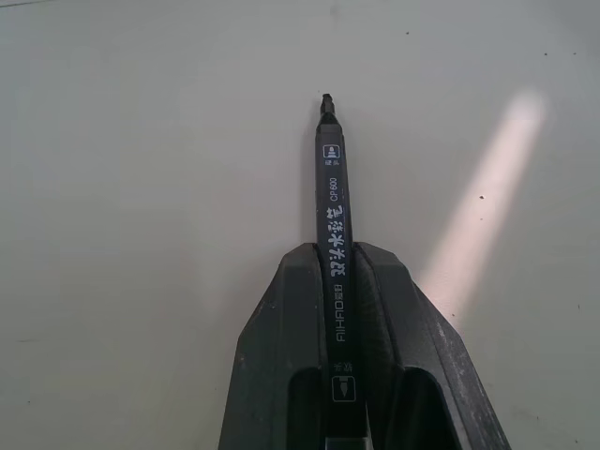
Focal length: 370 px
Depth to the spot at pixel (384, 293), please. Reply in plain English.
The spot at pixel (384, 293) sits 70 millimetres from the camera.
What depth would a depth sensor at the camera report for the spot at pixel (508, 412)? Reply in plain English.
The distance from the camera to the spot at pixel (508, 412) comes out to 83 millimetres.
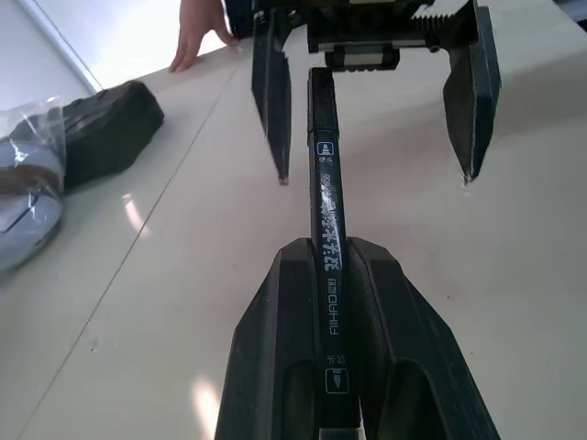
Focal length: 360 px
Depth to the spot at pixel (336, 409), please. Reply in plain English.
The spot at pixel (336, 409) sits 71 millimetres from the camera.
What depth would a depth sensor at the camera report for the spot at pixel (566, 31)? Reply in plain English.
The distance from the camera to the spot at pixel (566, 31) comes out to 302 millimetres.
